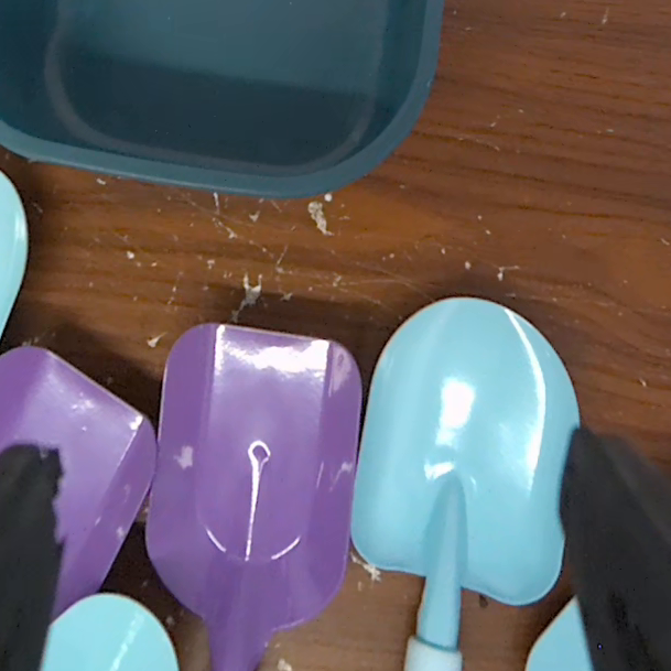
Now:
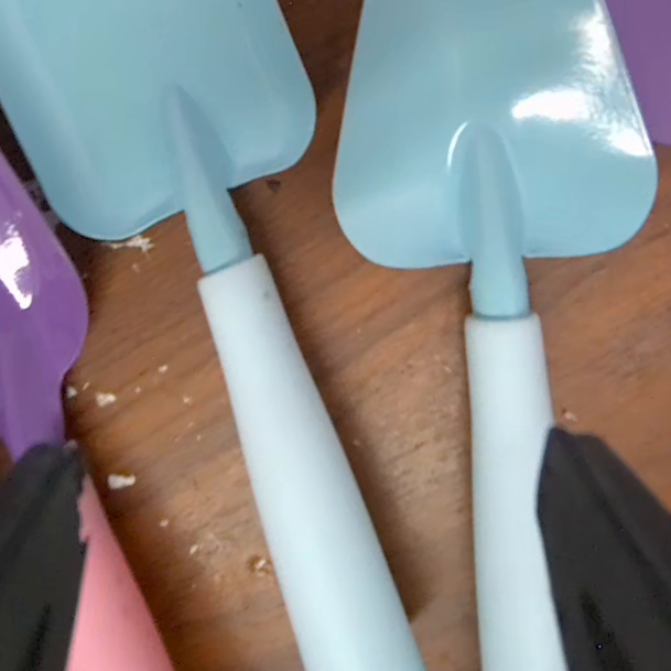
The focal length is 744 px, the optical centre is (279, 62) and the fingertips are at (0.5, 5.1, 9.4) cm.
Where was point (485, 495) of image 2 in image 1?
out of view
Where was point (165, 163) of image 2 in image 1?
[423, 532]
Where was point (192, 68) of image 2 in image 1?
[484, 488]
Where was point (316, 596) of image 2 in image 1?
out of view
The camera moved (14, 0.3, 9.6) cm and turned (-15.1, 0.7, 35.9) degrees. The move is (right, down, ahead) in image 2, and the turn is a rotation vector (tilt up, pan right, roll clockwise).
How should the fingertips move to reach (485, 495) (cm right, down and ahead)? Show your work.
In image 1: out of view, so can't triangulate
Estimated depth ≈ 16.9 cm
Right of the camera ≈ 4.6 cm
Down from the camera ≈ 9.2 cm
Offset = (right, down, depth) - fingertips = (4.6, 9.2, 16.9) - (0.5, 5.1, 9.4) = (4.1, 4.1, 7.5) cm
Between the fingers? no
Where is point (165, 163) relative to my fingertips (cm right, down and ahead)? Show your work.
In image 1: (423, 532)
Lens distortion: small
Without the rotation = (423, 532) rotated by (15.1, -0.7, -35.9) degrees = (568, 155)
Parallax in x = 568 - 165 = 403 px
Pixels from centre = 568 - 279 = 289 px
Depth = (focal length · move right - pixels from centre · move ahead) / parallax = (744 · 14 - 289 · 9.6) / 403 = (10416 - 2774.4) / 403 = 7641.6 / 403 = 19.0 cm
Right of the camera ≈ -2.9 cm
Down from the camera ≈ 2.4 cm
Offset = (right, down, depth) - fingertips = (-2.9, 2.4, 19.0) - (0.5, 5.1, 9.4) = (-3.4, -2.7, 9.6) cm
Between the fingers? no
